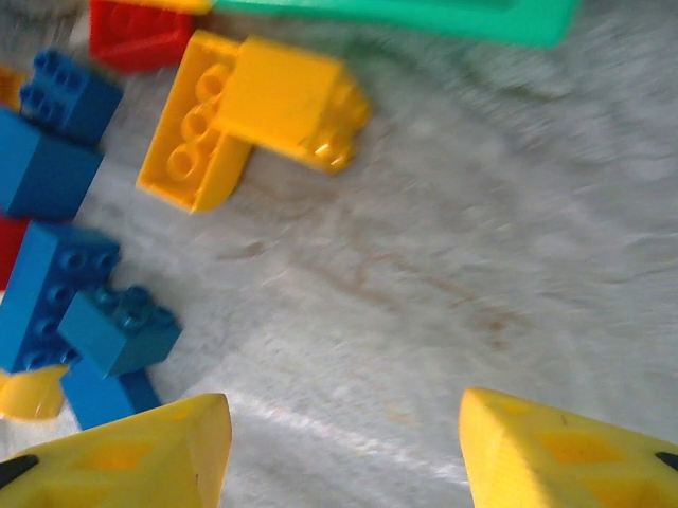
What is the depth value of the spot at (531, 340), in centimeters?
Looks like 13.8 cm.
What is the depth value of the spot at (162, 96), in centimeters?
Looks like 19.3 cm.
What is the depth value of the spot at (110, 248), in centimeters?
Looks like 19.2 cm.
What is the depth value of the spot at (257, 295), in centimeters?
Looks like 17.2 cm.
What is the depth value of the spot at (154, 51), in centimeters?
Looks like 17.3 cm.
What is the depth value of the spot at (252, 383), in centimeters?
Looks like 17.1 cm.
